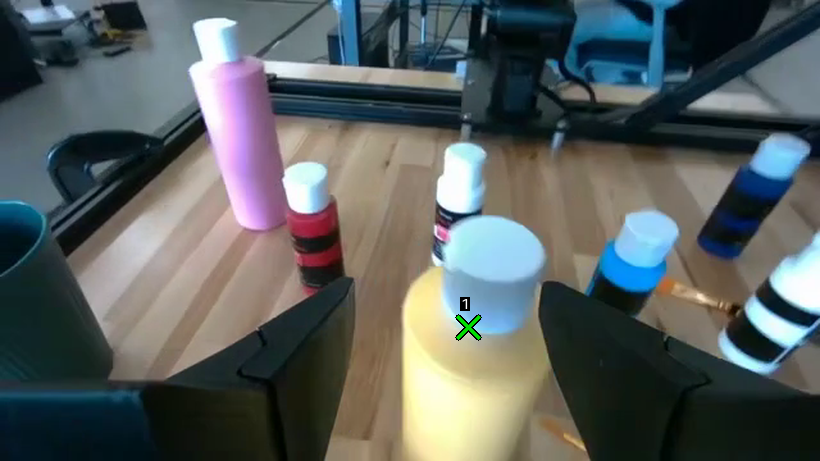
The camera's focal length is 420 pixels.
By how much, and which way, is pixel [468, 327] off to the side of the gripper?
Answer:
0.2 inches to the right
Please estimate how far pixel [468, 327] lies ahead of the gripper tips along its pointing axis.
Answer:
0.2 inches
